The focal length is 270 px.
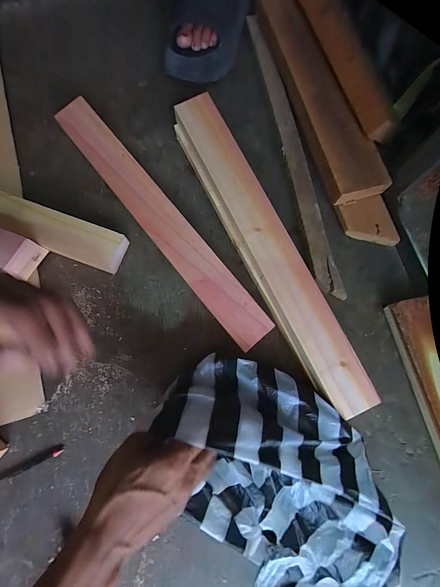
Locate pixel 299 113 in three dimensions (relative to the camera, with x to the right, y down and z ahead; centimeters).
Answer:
(13.1, -29.5, 44.5)

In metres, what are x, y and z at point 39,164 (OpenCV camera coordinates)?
(-0.312, -0.222, 0.468)

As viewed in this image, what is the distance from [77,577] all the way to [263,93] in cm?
66.5

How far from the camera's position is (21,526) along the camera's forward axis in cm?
35.4

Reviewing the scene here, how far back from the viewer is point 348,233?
426 mm

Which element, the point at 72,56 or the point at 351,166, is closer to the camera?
the point at 351,166

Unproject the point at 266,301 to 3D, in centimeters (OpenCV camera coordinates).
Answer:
(6.6, 1.2, 39.1)

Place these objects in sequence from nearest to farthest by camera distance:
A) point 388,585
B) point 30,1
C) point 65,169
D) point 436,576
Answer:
1. point 388,585
2. point 436,576
3. point 65,169
4. point 30,1

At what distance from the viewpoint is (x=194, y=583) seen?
13.34 inches

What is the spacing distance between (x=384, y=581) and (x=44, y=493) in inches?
16.19

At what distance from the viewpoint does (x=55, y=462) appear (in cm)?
37.0

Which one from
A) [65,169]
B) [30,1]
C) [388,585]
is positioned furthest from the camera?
[30,1]

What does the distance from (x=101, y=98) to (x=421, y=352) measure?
2.155 feet

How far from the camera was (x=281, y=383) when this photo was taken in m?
0.331

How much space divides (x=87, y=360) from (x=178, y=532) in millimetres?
259

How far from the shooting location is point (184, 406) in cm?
30.0

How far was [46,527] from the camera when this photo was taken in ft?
1.158

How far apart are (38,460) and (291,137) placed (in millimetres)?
610

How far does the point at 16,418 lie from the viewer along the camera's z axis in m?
0.375

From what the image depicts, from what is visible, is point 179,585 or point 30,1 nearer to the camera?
point 179,585

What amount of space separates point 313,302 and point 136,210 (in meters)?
0.296

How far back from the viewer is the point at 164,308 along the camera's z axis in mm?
413

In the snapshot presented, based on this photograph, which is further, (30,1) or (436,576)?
(30,1)
